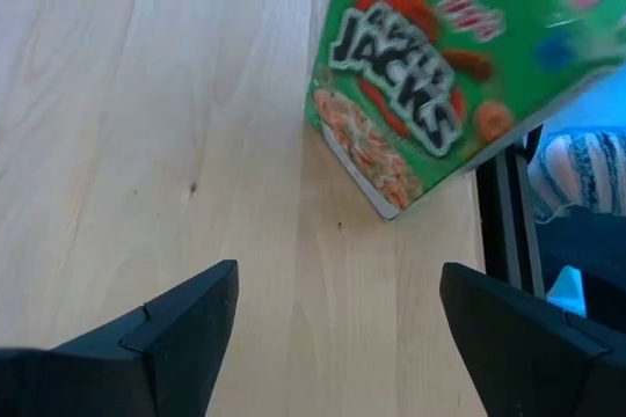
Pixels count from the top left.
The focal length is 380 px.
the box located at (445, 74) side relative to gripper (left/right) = right
